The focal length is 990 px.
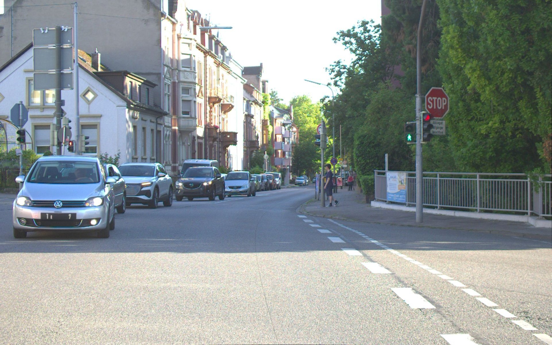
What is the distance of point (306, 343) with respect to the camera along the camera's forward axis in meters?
7.98

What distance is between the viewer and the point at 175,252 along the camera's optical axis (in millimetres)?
15576

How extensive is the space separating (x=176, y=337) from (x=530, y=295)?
4457 millimetres

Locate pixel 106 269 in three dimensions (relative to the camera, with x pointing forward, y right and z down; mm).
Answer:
(13167, -2245, 1335)

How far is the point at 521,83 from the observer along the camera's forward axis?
25.4m

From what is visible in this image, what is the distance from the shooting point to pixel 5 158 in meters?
53.4

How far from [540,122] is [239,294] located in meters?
17.3

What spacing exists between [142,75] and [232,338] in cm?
5822

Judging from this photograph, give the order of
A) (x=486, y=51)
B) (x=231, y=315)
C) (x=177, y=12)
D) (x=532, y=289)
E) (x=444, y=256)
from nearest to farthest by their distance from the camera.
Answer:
1. (x=231, y=315)
2. (x=532, y=289)
3. (x=444, y=256)
4. (x=486, y=51)
5. (x=177, y=12)

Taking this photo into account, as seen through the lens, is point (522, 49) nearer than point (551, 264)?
No

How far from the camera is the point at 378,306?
9996 millimetres

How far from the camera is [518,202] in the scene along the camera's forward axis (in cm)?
2894

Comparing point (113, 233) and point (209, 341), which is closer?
point (209, 341)

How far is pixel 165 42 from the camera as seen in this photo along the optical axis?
74.3m

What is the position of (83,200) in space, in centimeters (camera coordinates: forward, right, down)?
(1784, -346, 56)

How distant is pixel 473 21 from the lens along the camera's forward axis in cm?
2601

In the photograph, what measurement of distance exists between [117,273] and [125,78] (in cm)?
5184

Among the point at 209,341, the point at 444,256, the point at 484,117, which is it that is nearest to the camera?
the point at 209,341

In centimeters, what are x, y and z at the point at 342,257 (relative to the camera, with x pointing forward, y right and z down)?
(1525, 105, 136)

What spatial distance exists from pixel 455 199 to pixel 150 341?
27.1m

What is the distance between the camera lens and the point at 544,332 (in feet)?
28.1

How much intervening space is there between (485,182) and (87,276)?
19.6 metres

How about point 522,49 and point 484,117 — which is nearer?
point 522,49
